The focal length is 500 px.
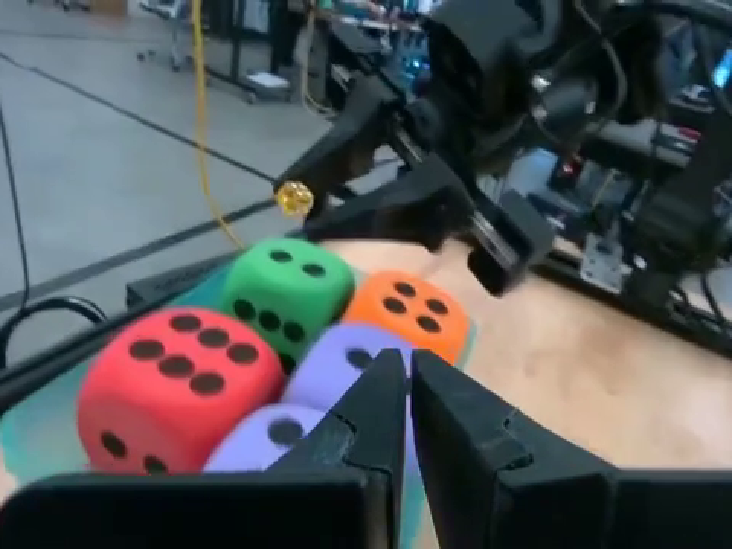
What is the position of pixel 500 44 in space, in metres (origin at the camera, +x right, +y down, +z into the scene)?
(0.062, -0.105, 0.227)

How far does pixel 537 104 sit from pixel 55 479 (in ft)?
0.86

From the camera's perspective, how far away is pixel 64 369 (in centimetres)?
31.0

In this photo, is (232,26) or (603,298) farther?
(232,26)

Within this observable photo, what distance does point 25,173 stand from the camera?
2237mm

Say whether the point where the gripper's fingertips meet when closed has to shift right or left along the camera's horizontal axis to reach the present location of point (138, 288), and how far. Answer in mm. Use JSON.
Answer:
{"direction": "left", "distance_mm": 400}

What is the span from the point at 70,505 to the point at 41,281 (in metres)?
1.94

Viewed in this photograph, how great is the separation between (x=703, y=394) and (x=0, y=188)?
2520 millimetres

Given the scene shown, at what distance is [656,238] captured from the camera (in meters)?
0.59

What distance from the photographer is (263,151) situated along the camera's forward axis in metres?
3.20

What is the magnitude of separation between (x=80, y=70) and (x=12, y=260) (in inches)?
105.65

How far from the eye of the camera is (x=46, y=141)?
256.7 centimetres

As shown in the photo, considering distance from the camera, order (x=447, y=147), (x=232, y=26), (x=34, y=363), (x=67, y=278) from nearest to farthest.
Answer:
(x=447, y=147) < (x=34, y=363) < (x=67, y=278) < (x=232, y=26)

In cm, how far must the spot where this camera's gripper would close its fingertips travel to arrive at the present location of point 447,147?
17.1

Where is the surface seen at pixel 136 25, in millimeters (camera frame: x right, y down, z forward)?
(-2508, -2723, 5344)

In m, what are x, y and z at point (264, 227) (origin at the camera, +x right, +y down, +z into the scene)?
(-0.478, -0.218, 2.321)

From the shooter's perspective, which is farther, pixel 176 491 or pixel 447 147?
pixel 447 147

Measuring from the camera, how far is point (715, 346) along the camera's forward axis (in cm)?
57.3

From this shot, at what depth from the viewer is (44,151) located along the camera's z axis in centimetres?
246.6

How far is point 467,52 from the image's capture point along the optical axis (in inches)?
8.98

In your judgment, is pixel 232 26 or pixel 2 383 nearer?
pixel 2 383

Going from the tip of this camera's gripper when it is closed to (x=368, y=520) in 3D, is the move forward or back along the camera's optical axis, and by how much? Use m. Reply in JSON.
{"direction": "back", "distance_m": 0.073}

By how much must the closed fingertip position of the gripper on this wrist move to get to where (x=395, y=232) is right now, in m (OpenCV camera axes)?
(0.007, -0.042, 0.153)

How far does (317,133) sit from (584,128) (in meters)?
3.73

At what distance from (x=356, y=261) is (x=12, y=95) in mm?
3458

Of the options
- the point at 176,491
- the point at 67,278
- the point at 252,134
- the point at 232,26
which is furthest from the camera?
the point at 232,26

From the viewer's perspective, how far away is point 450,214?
0.25 m
